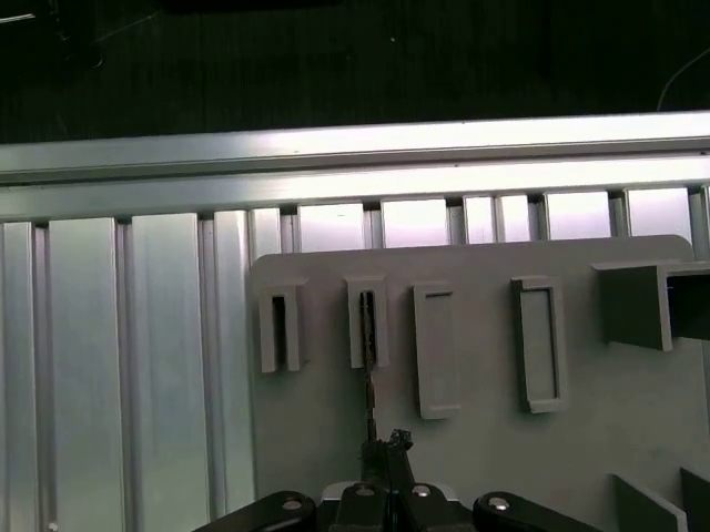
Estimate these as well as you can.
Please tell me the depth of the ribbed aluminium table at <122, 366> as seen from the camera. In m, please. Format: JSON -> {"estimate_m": 0.206}
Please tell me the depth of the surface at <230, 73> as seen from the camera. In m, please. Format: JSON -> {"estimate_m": 1.024}
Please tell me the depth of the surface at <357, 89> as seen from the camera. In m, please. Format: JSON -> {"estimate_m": 1.030}
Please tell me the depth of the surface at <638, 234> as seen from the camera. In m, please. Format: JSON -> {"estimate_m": 0.211}
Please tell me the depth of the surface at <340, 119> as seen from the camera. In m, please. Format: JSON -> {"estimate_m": 1.026}
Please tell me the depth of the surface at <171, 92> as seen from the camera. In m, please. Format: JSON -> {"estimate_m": 1.020}
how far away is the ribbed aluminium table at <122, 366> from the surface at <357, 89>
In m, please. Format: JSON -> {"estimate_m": 0.959}
